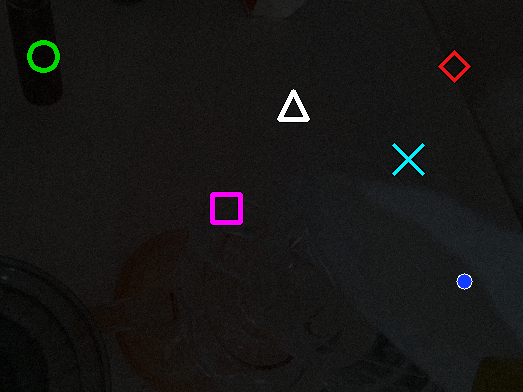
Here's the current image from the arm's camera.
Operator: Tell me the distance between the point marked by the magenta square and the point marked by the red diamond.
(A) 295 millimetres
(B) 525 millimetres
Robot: B
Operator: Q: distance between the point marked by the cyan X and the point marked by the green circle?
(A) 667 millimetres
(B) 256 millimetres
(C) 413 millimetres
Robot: C
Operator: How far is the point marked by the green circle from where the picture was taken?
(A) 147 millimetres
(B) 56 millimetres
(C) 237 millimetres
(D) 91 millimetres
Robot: C
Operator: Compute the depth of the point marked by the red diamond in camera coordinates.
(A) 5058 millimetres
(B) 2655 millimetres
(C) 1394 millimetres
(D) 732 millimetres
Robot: D
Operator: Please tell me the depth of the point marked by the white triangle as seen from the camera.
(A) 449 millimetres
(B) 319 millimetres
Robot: A
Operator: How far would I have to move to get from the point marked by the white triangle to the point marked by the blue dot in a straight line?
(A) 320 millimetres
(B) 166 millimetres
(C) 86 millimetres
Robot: A
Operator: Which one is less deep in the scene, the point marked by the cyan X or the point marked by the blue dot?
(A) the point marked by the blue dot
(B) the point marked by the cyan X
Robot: A
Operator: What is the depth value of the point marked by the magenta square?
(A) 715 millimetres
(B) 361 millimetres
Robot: B
